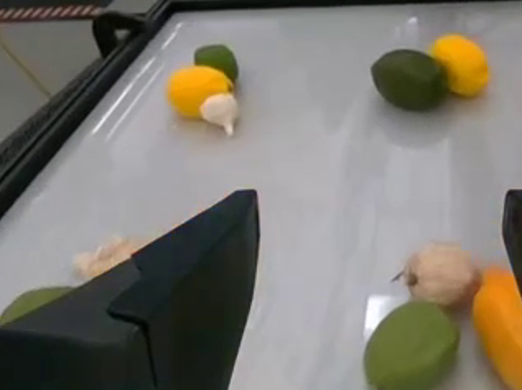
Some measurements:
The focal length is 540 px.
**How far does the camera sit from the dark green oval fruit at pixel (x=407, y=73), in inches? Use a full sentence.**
From the viewpoint of this photo, the dark green oval fruit at pixel (x=407, y=73) is 18.9 in away.

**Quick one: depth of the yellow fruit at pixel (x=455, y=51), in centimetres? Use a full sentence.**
The camera is separated from the yellow fruit at pixel (x=455, y=51) by 49.7 cm.

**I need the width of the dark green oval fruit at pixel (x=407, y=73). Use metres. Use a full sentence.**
In reality, the dark green oval fruit at pixel (x=407, y=73) is 0.066 m wide.

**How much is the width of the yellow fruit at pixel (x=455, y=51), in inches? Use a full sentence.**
The width of the yellow fruit at pixel (x=455, y=51) is 1.6 in.

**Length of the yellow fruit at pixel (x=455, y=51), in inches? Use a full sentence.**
Along its longest axis, the yellow fruit at pixel (x=455, y=51) measures 2.4 in.

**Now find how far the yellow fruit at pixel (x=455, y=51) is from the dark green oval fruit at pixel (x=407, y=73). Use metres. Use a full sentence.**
As the crow flies, the dark green oval fruit at pixel (x=407, y=73) to the yellow fruit at pixel (x=455, y=51) is 0.054 m.

